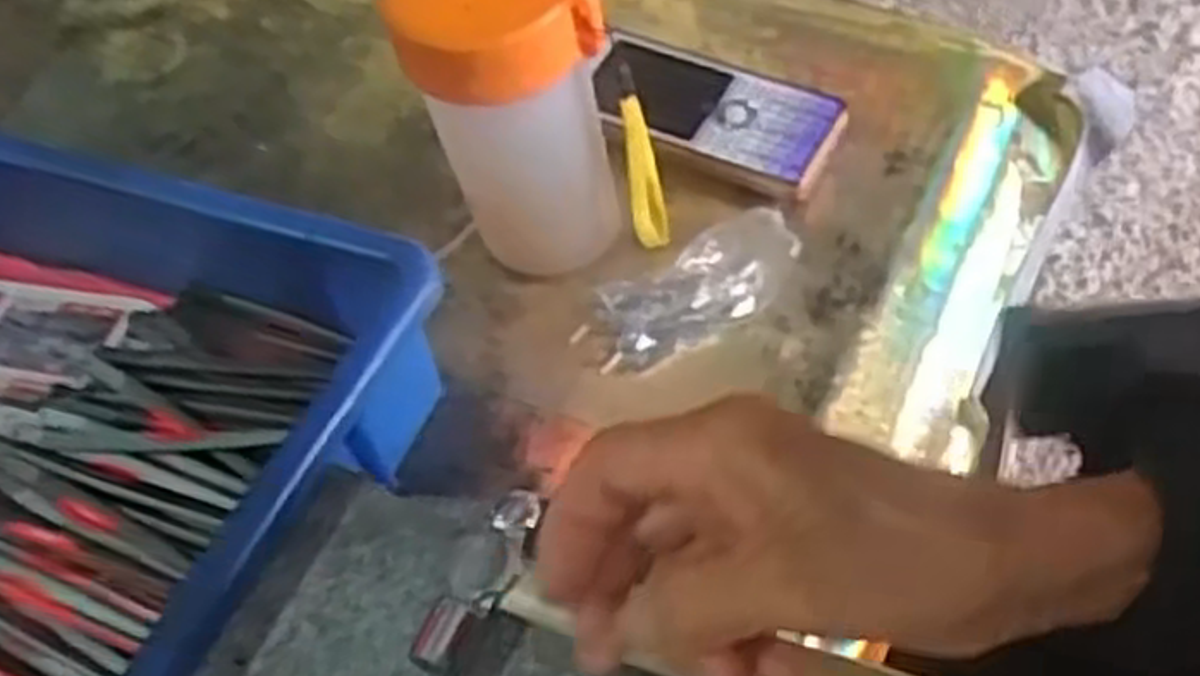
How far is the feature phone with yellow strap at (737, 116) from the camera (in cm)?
56.0
